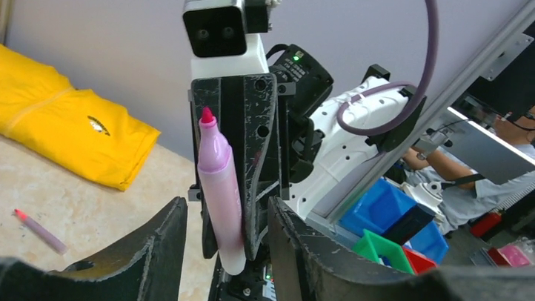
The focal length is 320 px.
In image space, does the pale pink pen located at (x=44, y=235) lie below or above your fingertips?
Below.
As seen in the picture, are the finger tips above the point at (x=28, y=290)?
Yes.
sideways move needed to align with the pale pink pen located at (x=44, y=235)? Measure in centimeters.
Left by 27.6 centimetres.
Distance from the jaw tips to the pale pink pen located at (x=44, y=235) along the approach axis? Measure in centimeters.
14.4 centimetres.
